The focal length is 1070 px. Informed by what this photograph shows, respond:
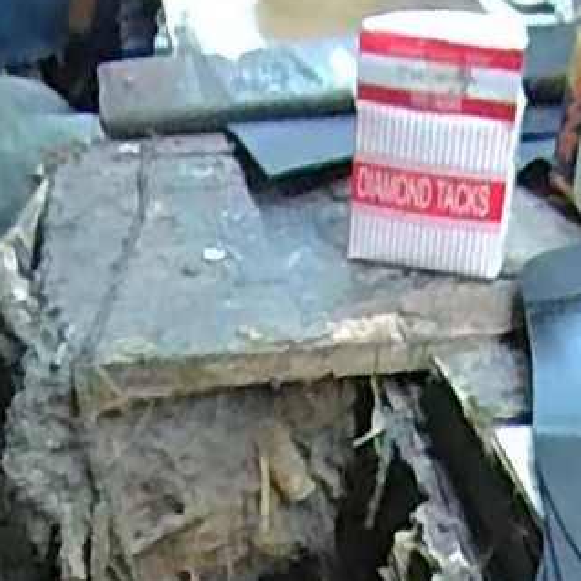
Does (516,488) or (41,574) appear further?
(41,574)

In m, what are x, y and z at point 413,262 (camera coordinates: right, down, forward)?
(0.059, -0.014, 0.513)

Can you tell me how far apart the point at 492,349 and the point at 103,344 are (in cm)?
16.7

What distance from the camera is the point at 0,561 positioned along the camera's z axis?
122.7cm

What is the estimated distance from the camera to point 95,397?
1.504 feet

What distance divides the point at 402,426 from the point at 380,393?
0.73 inches

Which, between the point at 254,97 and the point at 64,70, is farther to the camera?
the point at 64,70

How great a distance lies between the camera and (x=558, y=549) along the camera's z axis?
35.1cm

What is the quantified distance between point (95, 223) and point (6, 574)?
78.2 centimetres

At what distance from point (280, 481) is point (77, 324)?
125 mm

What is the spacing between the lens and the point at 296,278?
514mm

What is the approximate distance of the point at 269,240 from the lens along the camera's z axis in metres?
0.545

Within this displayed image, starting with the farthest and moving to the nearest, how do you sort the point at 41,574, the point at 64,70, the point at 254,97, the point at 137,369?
the point at 64,70 > the point at 41,574 > the point at 254,97 > the point at 137,369

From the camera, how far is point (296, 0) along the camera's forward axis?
89.7 centimetres

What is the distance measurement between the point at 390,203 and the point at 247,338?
3.81 inches

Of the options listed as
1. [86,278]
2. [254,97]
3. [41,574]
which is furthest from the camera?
[41,574]

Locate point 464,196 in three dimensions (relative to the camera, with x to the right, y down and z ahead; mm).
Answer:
(79, -43, 490)

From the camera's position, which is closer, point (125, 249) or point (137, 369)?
point (137, 369)

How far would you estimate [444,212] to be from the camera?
49.9cm

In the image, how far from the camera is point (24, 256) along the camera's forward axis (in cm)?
56.2

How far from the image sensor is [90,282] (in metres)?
0.510

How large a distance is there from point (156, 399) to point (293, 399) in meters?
0.074

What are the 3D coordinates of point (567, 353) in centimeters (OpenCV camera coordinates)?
(11.1, 2.5, 43.3)
